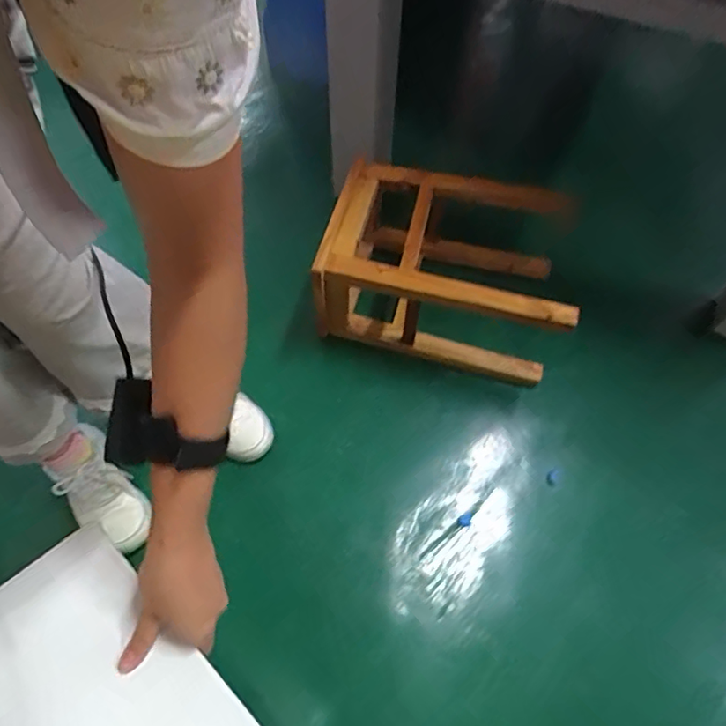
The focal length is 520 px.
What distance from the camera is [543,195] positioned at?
1139 millimetres

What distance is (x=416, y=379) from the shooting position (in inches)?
40.45

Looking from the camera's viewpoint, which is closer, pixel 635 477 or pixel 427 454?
pixel 427 454

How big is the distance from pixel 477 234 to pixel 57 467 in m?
0.994

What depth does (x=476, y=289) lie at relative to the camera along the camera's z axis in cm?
87.9

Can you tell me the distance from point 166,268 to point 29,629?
32.9 cm

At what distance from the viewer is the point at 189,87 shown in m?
0.244

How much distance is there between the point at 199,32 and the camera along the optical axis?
0.227 meters

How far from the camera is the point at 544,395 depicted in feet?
3.832

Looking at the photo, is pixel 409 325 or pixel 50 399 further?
pixel 409 325

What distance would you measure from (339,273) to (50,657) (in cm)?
65.2

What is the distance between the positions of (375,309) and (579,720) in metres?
0.759

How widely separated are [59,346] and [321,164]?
0.776 metres

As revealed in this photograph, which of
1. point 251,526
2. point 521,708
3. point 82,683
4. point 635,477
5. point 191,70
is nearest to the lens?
point 191,70

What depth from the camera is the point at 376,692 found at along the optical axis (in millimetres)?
772

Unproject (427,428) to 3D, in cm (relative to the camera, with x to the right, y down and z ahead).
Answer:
(12.2, 12.3, 98.4)

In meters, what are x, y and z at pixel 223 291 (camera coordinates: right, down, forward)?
(-0.095, -0.049, 0.356)

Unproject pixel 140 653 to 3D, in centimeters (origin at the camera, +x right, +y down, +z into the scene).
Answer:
(-18.0, 23.4, 42.3)

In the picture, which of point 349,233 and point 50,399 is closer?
point 50,399

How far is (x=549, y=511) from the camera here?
951 mm

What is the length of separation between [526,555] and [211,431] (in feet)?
2.362

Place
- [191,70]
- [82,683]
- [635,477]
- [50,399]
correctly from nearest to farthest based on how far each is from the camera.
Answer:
[191,70] → [82,683] → [50,399] → [635,477]

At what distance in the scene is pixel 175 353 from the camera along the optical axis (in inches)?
14.47
